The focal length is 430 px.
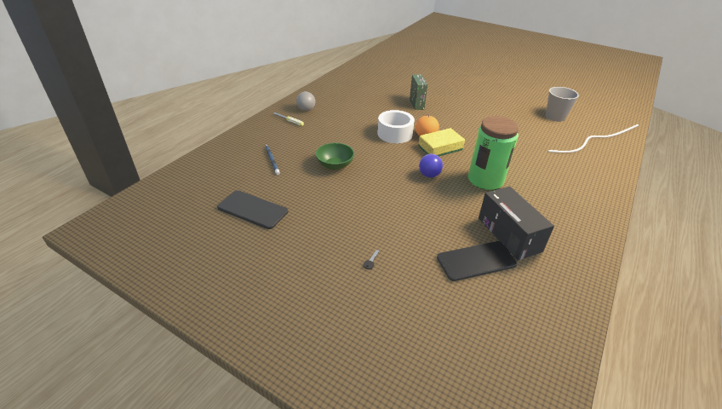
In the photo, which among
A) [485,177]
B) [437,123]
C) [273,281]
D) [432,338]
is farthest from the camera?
[437,123]

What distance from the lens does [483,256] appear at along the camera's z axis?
837 mm

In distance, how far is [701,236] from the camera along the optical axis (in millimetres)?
2256

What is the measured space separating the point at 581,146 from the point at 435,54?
2.399 ft

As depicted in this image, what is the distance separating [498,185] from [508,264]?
0.802 ft

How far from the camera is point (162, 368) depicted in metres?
1.62

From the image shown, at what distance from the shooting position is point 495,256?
0.84 m

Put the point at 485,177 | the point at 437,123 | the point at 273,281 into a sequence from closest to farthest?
the point at 273,281
the point at 485,177
the point at 437,123

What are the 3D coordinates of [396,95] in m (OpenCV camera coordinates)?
(0.114, -0.350, 1.383)

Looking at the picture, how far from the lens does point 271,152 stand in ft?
3.60

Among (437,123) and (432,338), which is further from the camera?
(437,123)

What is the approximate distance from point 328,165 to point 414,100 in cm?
43.3

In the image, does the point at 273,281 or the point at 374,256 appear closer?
the point at 273,281

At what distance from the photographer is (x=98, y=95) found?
2047 millimetres

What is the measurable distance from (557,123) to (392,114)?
0.50 metres

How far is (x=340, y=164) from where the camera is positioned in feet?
3.35

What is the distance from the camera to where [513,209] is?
33.43 inches

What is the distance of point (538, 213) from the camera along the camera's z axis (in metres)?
0.84

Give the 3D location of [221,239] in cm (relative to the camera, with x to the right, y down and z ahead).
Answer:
(-28.0, 7.1, 86.4)

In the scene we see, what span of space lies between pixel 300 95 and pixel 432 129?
1.307ft

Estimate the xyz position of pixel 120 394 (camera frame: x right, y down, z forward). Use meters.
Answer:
(-0.862, 0.679, 1.538)

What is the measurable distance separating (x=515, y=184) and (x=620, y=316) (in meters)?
1.23

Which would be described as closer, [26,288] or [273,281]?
[273,281]
